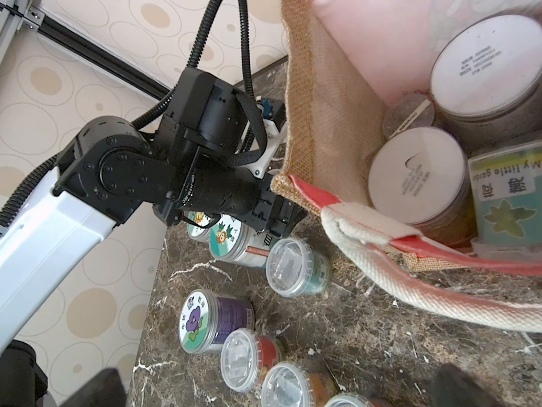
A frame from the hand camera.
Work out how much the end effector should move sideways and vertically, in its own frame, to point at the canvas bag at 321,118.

29 mm right / 38 mm up

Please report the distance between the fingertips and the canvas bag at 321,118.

168 mm

